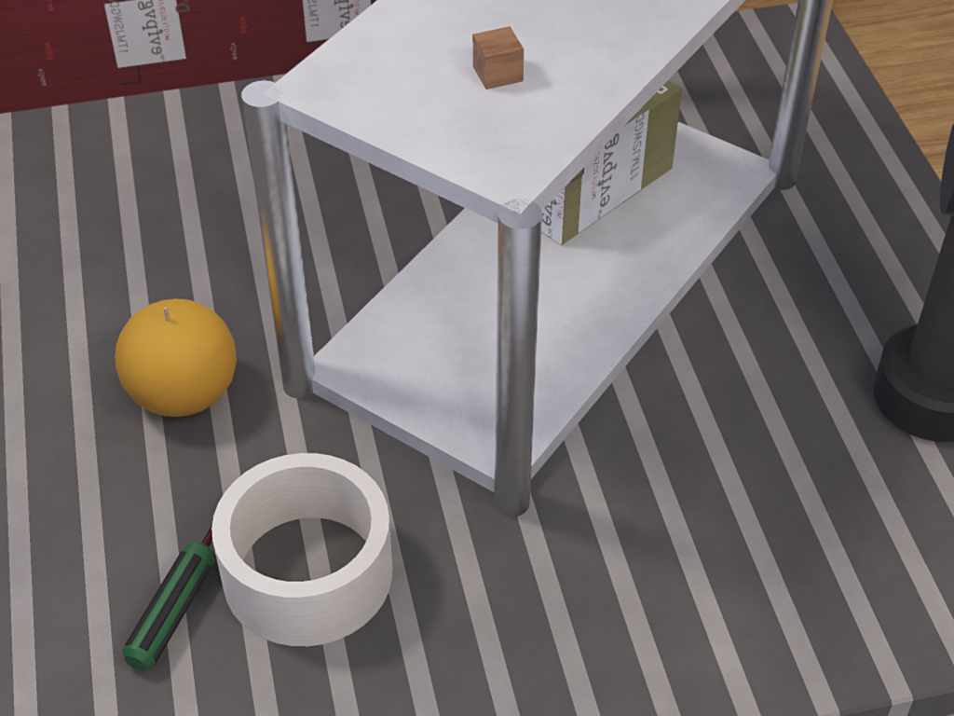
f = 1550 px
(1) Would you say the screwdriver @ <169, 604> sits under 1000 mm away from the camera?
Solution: yes
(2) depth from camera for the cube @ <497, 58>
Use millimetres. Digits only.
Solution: 783
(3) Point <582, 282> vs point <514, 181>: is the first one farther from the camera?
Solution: yes
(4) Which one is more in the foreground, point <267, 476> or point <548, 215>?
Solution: point <267, 476>
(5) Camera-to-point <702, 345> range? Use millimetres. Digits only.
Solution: 985
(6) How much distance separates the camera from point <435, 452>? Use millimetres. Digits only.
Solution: 918
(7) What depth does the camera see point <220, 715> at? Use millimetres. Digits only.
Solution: 811
